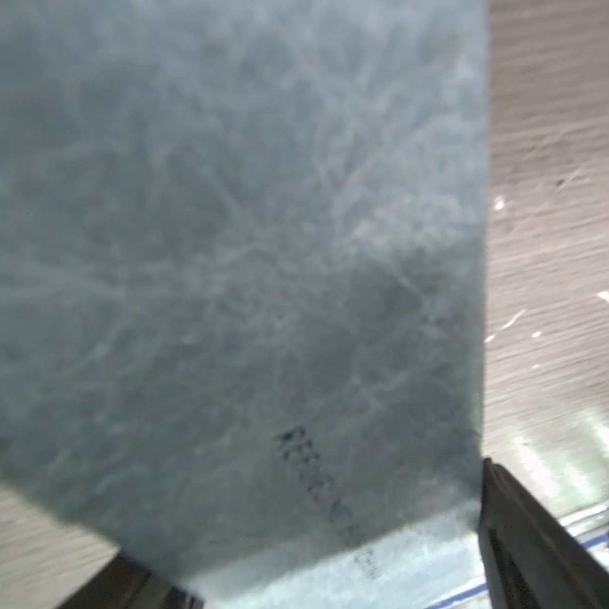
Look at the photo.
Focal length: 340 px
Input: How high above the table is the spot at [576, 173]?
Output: It's 0.0 cm up.
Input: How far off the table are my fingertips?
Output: The tips are 1.6 cm up.
